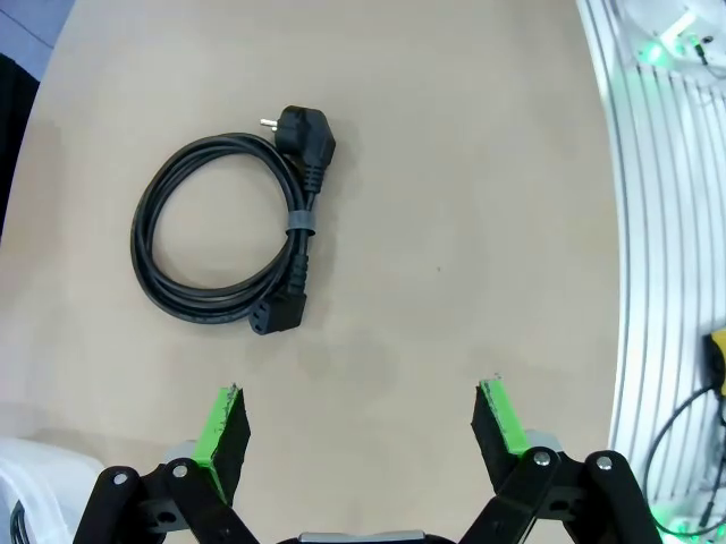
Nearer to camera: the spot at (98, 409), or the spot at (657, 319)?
The spot at (98, 409)
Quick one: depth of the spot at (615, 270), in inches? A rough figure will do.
11 inches
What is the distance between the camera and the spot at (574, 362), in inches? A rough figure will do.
10 inches
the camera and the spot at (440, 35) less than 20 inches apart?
Yes
